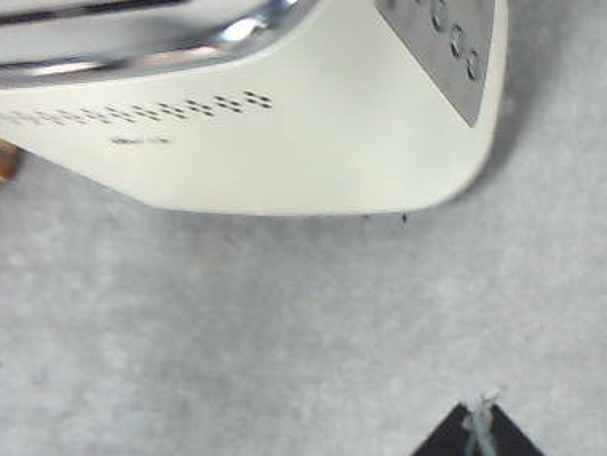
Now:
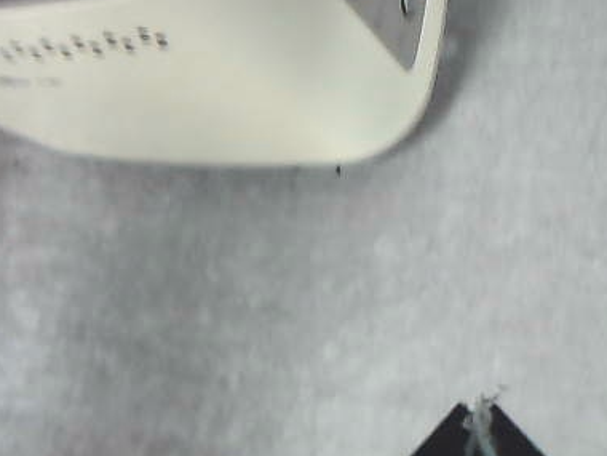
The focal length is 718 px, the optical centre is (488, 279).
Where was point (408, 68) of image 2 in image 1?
[471, 124]
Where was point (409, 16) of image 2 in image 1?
[473, 79]
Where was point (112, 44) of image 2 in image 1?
[222, 107]
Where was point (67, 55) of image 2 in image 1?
[182, 117]
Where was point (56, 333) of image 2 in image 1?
[143, 372]
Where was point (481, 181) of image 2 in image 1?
[538, 225]
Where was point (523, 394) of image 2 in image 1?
[580, 423]
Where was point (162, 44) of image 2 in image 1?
[265, 106]
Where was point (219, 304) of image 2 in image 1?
[294, 343]
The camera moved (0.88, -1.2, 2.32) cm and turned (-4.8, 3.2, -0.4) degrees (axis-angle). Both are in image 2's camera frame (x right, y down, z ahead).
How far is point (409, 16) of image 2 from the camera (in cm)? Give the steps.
Same point in image 1: (473, 79)
Lens distortion: small
Corrected for the turn = (473, 79) rotated by (4.8, -3.2, 0.4) degrees = (433, 12)
Disparity in x = 433 - 409 = 24 px
Pixels from centre = 433 - 488 = -55 px
Depth = (focal length * move right - pixels from centre * move ahead) / disparity = (718 * 0.88 - (-55) * 2.32) / 24 = (631.84 - (-127.6)) / 24 = 759.44 / 24 = 31.6 cm
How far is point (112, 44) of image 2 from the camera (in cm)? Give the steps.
Same point in image 1: (222, 107)
Lens distortion: small
Corrected for the turn = (222, 107) rotated by (4.8, -3.2, 0.4) degrees = (170, 35)
Disparity in x = 170 - 112 = 58 px
Pixels from centre = 170 - 488 = -318 px
Depth = (focal length * move right - pixels from centre * move ahead) / disparity = (718 * 0.88 - (-318) * 2.32) / 58 = (631.84 - (-737.76)) / 58 = 1369.6 / 58 = 23.6 cm
